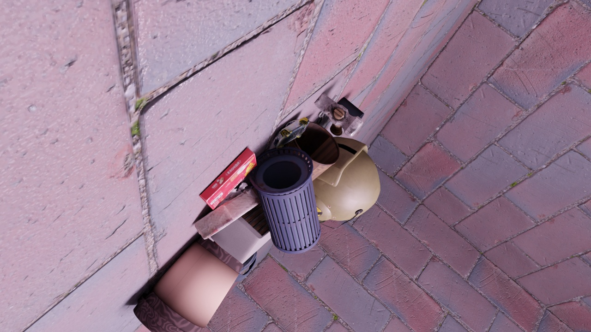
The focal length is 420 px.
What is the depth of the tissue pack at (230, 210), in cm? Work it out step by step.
Endpoints: (198, 233), (256, 193)
Actual span ~ 16.1 cm
Span in pixels = sqrt((256 - 198)**2 + (233 - 193)**2) = 70 px
Distance = focal length * actual span / span in pixels = 420 * 16.1 / 70 = 96.6 cm
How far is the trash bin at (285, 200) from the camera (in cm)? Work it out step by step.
Endpoints: (280, 148), (292, 253)
Actual span ~ 24.9 cm
Span in pixels = sqrt((292 - 280)**2 + (253 - 148)**2) = 106 px
Distance = focal length * actual span / span in pixels = 420 * 24.9 / 106 = 98.7 cm
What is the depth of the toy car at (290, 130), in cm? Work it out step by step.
Endpoints: (273, 141), (309, 121)
Actual span ~ 9.2 cm
Span in pixels = sqrt((309 - 273)**2 + (141 - 121)**2) = 41 px
Distance = focal length * actual span / span in pixels = 420 * 9.2 / 41 = 94.2 cm
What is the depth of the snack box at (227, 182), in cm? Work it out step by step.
Endpoints: (254, 153), (206, 203)
Actual span ~ 14.0 cm
Span in pixels = sqrt((254 - 206)**2 + (203 - 153)**2) = 69 px
Distance = focal length * actual span / span in pixels = 420 * 14.0 / 69 = 85.2 cm
